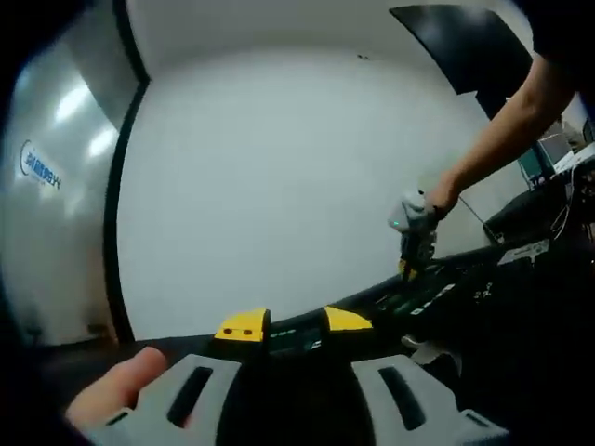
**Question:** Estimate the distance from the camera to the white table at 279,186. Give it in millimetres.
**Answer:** 712 mm.

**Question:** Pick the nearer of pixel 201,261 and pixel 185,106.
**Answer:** Pixel 201,261.

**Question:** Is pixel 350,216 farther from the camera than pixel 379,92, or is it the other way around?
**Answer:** Pixel 379,92.

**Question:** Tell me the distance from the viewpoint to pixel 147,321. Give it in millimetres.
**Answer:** 488 mm.

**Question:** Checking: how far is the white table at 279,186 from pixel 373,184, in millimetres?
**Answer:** 390 mm.

